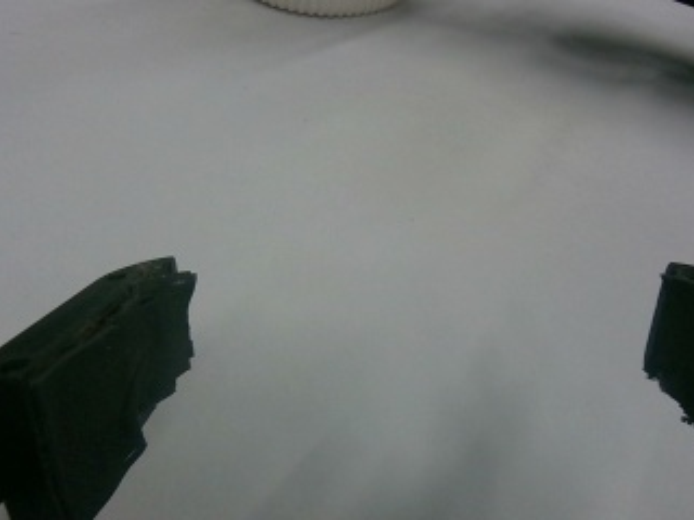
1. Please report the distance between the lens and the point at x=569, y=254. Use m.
Roughly 0.203 m
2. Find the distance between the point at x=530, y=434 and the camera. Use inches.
Roughly 5.8 in
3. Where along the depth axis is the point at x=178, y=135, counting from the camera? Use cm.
Roughly 22.7 cm
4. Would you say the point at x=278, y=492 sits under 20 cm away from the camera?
Yes
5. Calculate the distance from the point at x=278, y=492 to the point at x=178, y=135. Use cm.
Roughly 16.9 cm
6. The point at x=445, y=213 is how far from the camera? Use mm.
Roughly 212 mm
